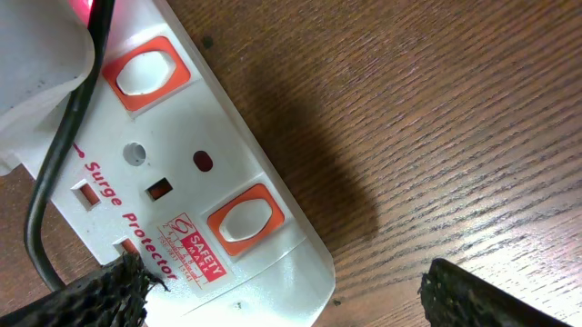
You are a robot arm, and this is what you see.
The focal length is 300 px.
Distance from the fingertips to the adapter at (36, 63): 8.7 cm.
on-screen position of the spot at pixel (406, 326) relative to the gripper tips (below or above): Below.
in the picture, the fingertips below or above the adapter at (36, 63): Below.
